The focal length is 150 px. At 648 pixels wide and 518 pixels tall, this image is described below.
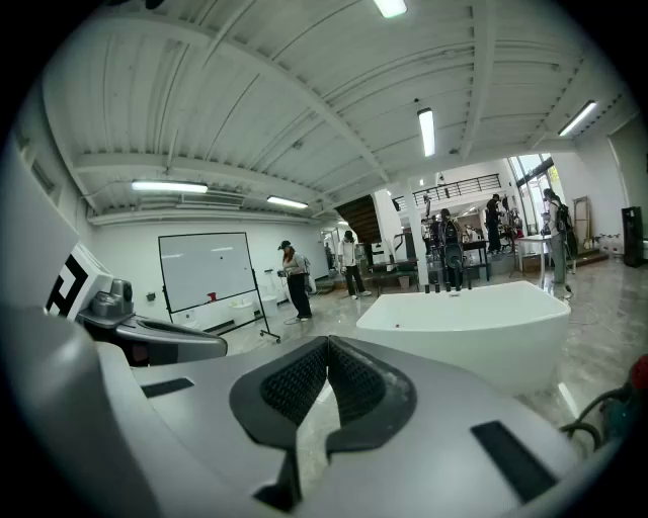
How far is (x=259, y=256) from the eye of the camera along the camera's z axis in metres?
4.05

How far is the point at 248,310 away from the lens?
3.00 meters

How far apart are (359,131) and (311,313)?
339.1 cm

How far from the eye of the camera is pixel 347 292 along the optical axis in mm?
4257

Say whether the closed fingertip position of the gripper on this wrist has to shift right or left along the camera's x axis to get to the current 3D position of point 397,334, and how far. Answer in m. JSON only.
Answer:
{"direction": "right", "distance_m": 0.463}

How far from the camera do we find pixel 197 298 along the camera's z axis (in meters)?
1.57

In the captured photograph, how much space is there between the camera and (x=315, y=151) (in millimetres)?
2350

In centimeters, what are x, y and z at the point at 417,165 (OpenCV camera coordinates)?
(231.3, -243.3, 323.9)

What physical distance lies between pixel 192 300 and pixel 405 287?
13.607ft

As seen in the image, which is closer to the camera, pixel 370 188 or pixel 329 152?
pixel 329 152

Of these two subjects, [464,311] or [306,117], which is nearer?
[464,311]

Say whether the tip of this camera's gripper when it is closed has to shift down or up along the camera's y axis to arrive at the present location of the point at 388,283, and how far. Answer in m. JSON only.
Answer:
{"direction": "down", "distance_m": 0.590}

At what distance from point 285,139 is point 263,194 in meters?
1.76

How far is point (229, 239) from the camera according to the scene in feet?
6.58

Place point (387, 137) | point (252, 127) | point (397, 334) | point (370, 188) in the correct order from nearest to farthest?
point (397, 334) < point (252, 127) < point (387, 137) < point (370, 188)

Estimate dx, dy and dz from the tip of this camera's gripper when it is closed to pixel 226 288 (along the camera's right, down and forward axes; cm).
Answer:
(-138.9, 34.4, 177.5)

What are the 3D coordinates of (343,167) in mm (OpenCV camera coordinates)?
(358, -2035, 3057)

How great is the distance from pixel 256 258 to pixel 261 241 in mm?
534

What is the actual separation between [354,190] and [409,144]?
210.2 centimetres

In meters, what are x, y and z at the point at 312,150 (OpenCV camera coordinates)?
(-0.259, -1.898, 2.311)

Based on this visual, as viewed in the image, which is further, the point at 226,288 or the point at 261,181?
the point at 261,181

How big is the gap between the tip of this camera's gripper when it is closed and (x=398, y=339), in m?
1.03

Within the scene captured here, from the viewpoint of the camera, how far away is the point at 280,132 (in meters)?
1.73

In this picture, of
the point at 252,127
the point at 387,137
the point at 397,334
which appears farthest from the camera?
the point at 387,137

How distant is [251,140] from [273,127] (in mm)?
376

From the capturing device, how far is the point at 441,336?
2.392ft

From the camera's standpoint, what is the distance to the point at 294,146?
82.42 inches
